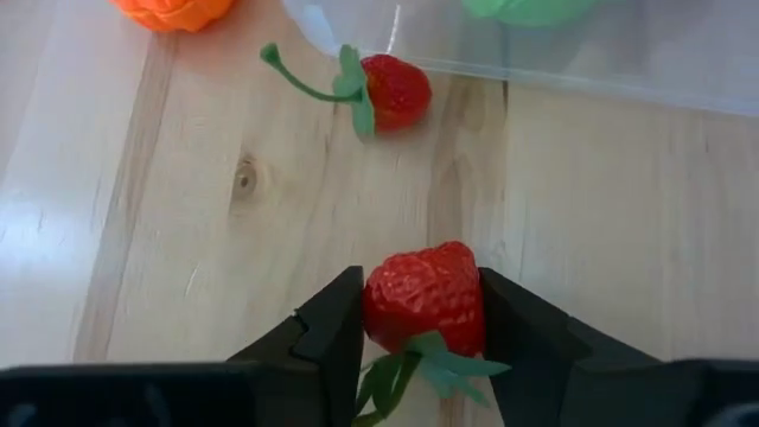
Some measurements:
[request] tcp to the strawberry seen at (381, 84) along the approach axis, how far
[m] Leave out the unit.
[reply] 0.022
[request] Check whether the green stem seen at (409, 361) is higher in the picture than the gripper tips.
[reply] no
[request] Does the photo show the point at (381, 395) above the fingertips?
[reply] no
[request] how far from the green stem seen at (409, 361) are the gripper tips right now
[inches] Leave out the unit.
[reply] 0.9
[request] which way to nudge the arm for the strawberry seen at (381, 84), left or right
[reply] left
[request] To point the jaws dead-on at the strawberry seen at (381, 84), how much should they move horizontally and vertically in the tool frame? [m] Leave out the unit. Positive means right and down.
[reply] [-0.011, -0.054]
